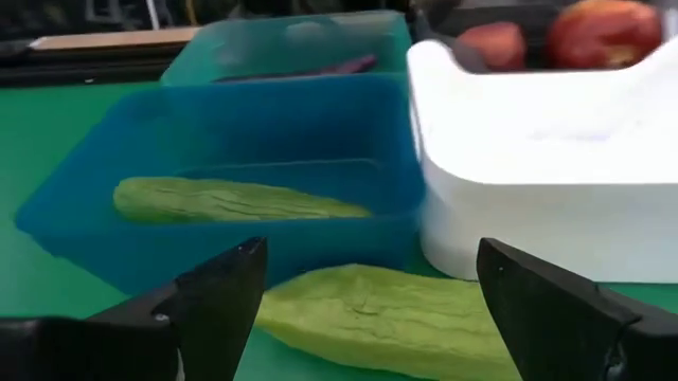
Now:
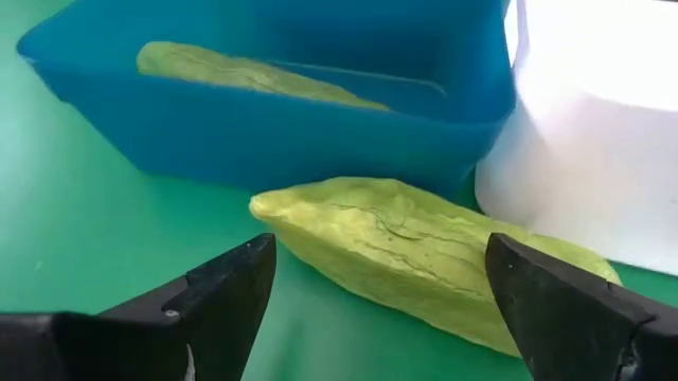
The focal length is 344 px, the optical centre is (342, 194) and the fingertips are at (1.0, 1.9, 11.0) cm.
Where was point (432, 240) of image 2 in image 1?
[390, 310]
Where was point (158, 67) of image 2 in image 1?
[133, 201]
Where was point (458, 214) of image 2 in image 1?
[407, 282]
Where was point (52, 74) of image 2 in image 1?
[47, 241]
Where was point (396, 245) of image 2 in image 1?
[362, 321]
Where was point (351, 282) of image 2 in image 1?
[335, 355]
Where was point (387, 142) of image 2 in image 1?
[337, 239]
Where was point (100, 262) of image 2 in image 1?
out of view
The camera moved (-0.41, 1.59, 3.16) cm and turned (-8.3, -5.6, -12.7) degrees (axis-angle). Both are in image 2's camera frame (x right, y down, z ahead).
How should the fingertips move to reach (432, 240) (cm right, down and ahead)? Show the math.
In image 1: (390, 310)
Lens distortion: small
Without the rotation = (390, 310) rotated by (8.3, 5.6, 12.7) degrees = (401, 269)
Disparity in x = 401 - 432 = -31 px
Pixels from centre = 401 - 342 = 59 px
Depth = (focal length · move right - pixels from centre · move ahead) / disparity = (344 · (-0.41) - 59 · 3.16) / (-31) = (-141.04 - 186.44) / (-31) = -327.48 / (-31) = 10.6 cm
Right of the camera = (x - centre x) · depth / focal length = (432 - 342) · 10.6 / 344 = 2.8 cm
Down from the camera = (y - centre y) · depth / focal length = (240 - 194) · 10.6 / 344 = 1.4 cm
Offset = (right, down, depth) - fingertips = (2.8, 1.4, 10.6) - (1.0, 1.9, 11.0) = (1.8, -0.5, -0.4) cm
If I closed now, would that point be between the fingertips? yes
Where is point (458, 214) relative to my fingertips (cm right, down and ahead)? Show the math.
In image 1: (407, 282)
Lens distortion: small
Without the rotation = (407, 282) rotated by (8.3, 5.6, 12.7) degrees = (424, 248)
Disparity in x = 424 - 458 = -34 px
Pixels from centre = 424 - 342 = 82 px
Depth = (focal length · move right - pixels from centre · move ahead) / disparity = (344 · (-0.41) - 82 · 3.16) / (-34) = (-141.04 - 259.12) / (-34) = -400.16 / (-34) = 11.8 cm
Right of the camera = (x - centre x) · depth / focal length = (458 - 342) · 11.8 / 344 = 4.0 cm
Down from the camera = (y - centre y) · depth / focal length = (214 - 194) · 11.8 / 344 = 0.7 cm
Offset = (right, down, depth) - fingertips = (4.0, 0.7, 11.8) - (1.0, 1.9, 11.0) = (3.0, -1.2, 0.8) cm
If I closed now, would that point be between the fingertips? maybe
